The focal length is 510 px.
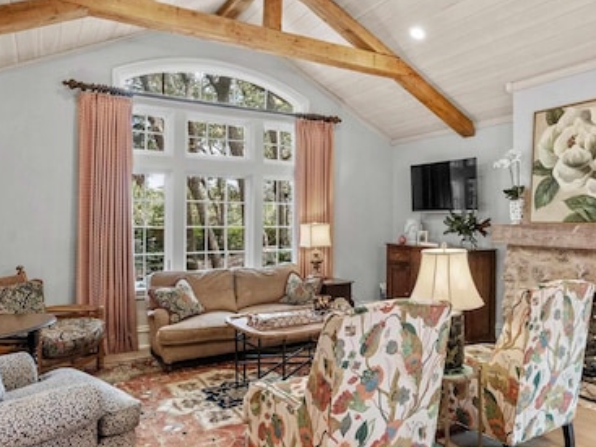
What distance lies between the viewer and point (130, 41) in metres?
5.69

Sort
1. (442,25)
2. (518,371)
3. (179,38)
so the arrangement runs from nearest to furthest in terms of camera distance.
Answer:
(518,371)
(442,25)
(179,38)

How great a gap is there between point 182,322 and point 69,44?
289cm

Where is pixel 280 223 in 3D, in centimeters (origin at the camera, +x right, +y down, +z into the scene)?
(-21, 0, 668)

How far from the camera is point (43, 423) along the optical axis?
2319 mm

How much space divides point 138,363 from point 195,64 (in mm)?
3362

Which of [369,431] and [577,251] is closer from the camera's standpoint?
[369,431]

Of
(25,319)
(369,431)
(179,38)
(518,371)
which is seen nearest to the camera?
(369,431)

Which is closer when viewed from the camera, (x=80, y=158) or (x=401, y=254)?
(x=80, y=158)

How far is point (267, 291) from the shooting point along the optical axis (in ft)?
18.9

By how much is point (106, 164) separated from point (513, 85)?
4206 mm

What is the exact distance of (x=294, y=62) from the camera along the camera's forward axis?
6.57 metres

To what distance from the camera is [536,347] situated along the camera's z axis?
8.63ft

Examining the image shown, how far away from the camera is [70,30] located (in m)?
4.61

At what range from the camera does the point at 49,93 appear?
5.30 meters

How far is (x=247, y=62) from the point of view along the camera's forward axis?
6345mm

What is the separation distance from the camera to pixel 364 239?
23.5 ft

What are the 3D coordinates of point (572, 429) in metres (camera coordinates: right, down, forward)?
(1.69, 1.27, 3.00)

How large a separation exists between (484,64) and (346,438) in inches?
161

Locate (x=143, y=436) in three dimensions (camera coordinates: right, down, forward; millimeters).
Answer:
(-980, 1370, 3383)

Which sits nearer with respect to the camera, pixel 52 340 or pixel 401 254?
pixel 52 340

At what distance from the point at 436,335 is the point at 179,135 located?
4.50 m

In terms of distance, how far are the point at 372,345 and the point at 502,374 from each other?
1157 mm
